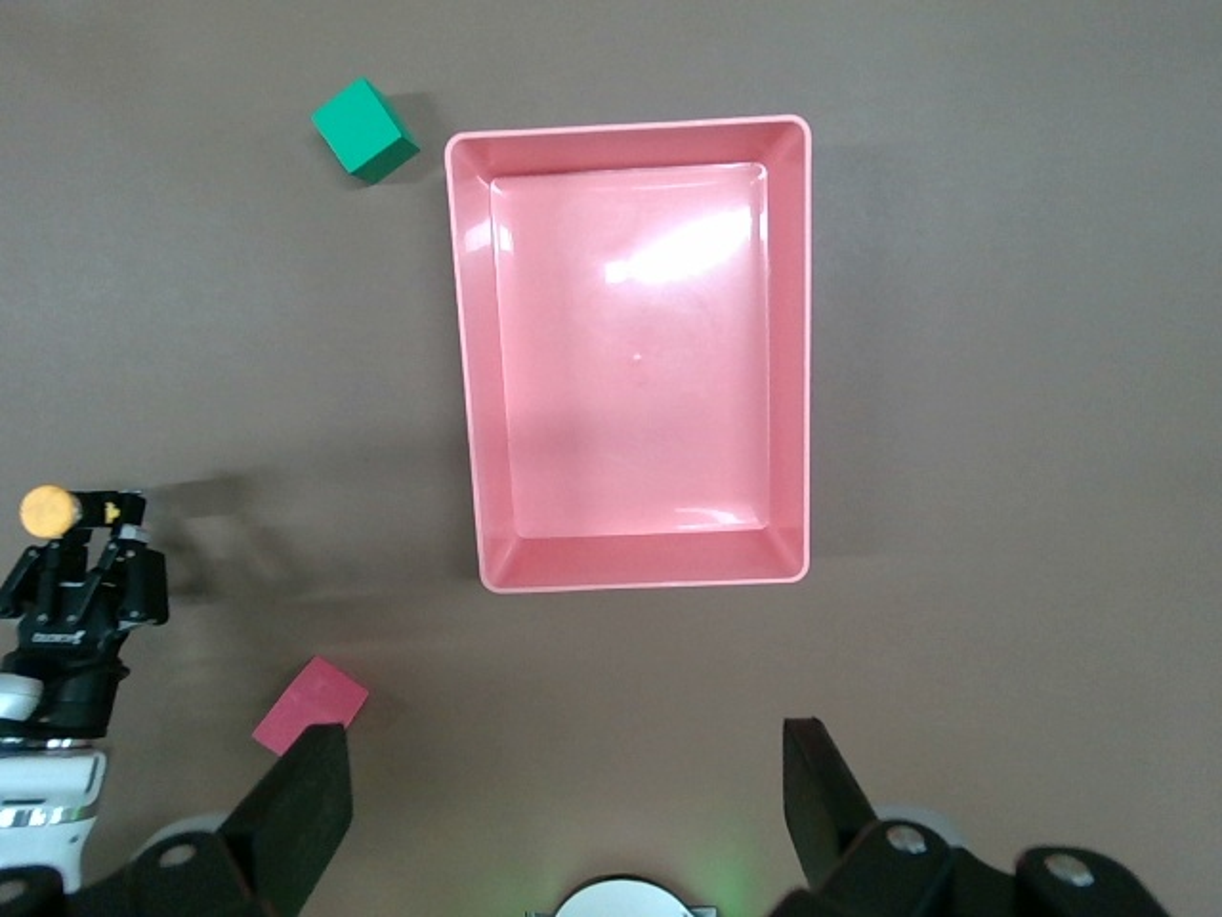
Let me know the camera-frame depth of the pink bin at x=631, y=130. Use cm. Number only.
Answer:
49.3
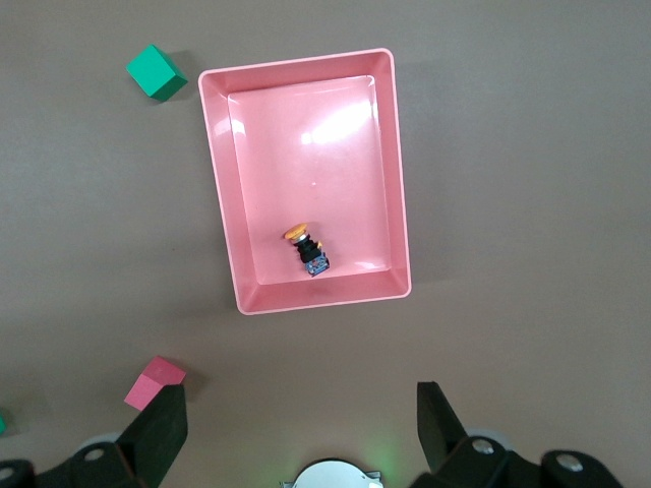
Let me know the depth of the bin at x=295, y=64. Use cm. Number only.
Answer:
49.0
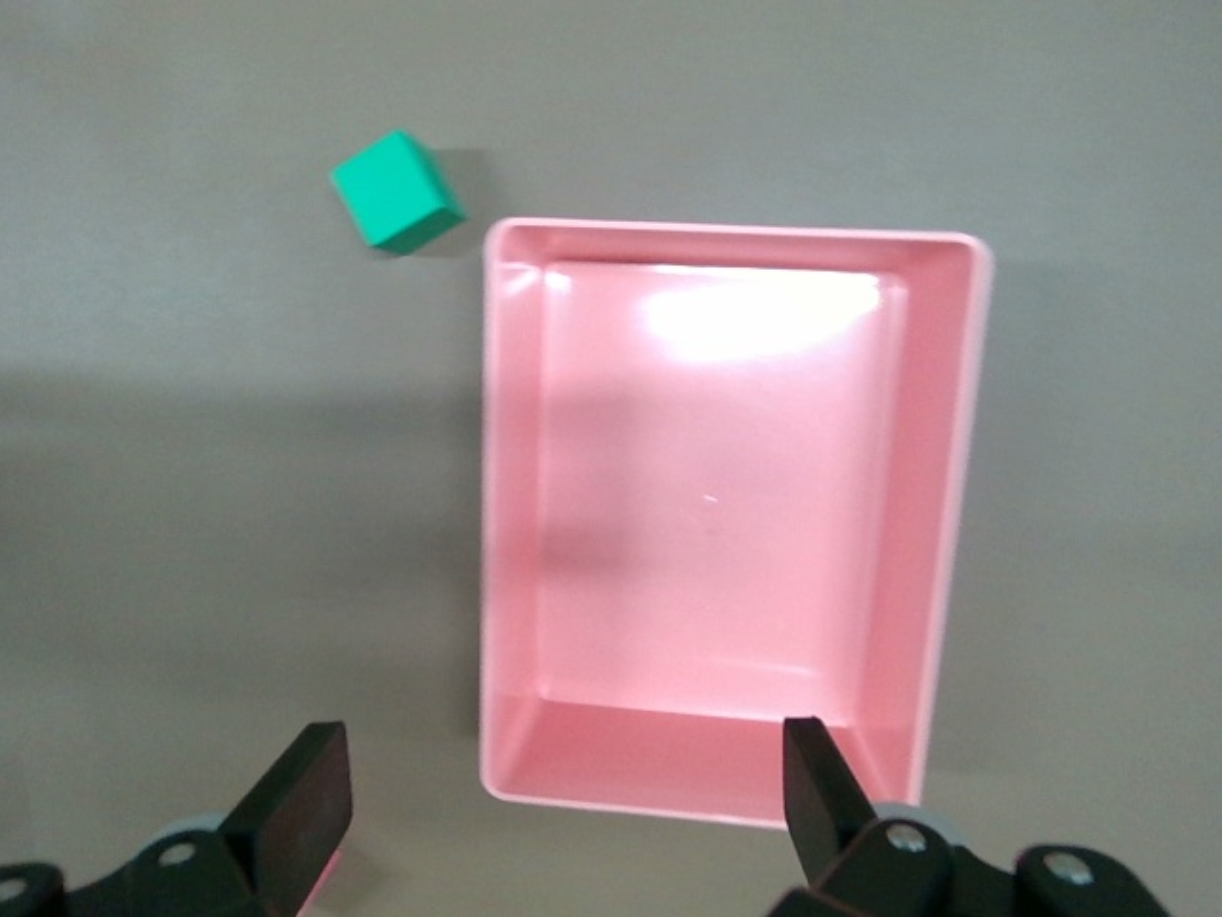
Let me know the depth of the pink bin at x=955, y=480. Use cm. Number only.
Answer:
37.0
